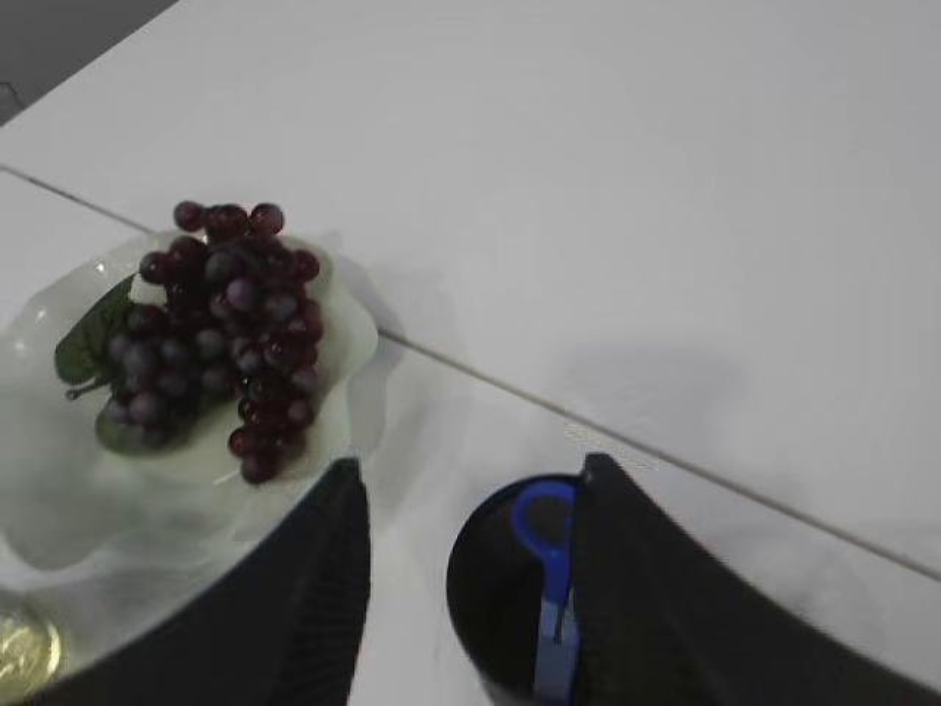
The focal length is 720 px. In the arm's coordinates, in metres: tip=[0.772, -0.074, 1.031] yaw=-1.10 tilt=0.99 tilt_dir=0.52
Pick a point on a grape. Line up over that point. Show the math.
Grape: pixel (149, 408)
Where the gripper would land: (503, 670)
Gap right in the image: about -0.190 m
Gap up in the image: about 0.137 m
Image right, in the arm's axes = (cos(yaw), sin(yaw)) = (cos(-1.10), sin(-1.10)) = (0.454, -0.891)
Image up, in the arm's axes = (-sin(yaw), cos(yaw)) = (0.891, 0.454)
Move = gap right * image right + gap up * image up = -0.190 * (0.454, -0.891) + 0.137 * (0.891, 0.454) = (0.036, 0.231) m
Target = tip + move = (0.772, -0.074) + (0.036, 0.231) = (0.808, 0.157) m
Distance to move = sqrt(0.036^2 + 0.231^2) = 0.234 m
Lined up to begin with (within 0.02 m)? 0.234 >= 0.02, so no
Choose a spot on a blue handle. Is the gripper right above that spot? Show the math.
Blue handle: pixel (553, 555)
Where the gripper would land: (503, 670)
Gap right in the image: about 0.022 m
Gap up in the image: about 0.029 m
Image right, in the arm's axes = (cos(yaw), sin(yaw)) = (cos(-1.10), sin(-1.10)) = (0.454, -0.891)
Image up, in the arm's axes = (-sin(yaw), cos(yaw)) = (0.891, 0.454)
Move = gap right * image right + gap up * image up = 0.022 * (0.454, -0.891) + 0.029 * (0.891, 0.454) = (0.036, -0.006) m
Target = tip + move = (0.772, -0.074) + (0.036, -0.006) = (0.808, -0.080) m
Distance to move = sqrt(0.036^2 + (-0.006)^2) = 0.036 m
Lined up (within 0.02 m)? 0.036 >= 0.02, so no
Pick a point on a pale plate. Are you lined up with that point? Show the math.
Pale plate: pixel (112, 537)
Where the gripper would land: (503, 670)
Gap right in the image: about -0.183 m
Gap up in the image: about 0.061 m
Image right, in the arm's axes = (cos(yaw), sin(yaw)) = (cos(-1.10), sin(-1.10)) = (0.454, -0.891)
Image up, in the arm's axes = (-sin(yaw), cos(yaw)) = (0.891, 0.454)
Move = gap right * image right + gap up * image up = -0.183 * (0.454, -0.891) + 0.061 * (0.891, 0.454) = (-0.029, 0.191) m
Target = tip + move = (0.772, -0.074) + (-0.029, 0.191) = (0.743, 0.117) m
Distance to move = sqrt((-0.029)^2 + 0.191^2) = 0.193 m
Lined up (within 0.02 m)? 0.193 >= 0.02, so no
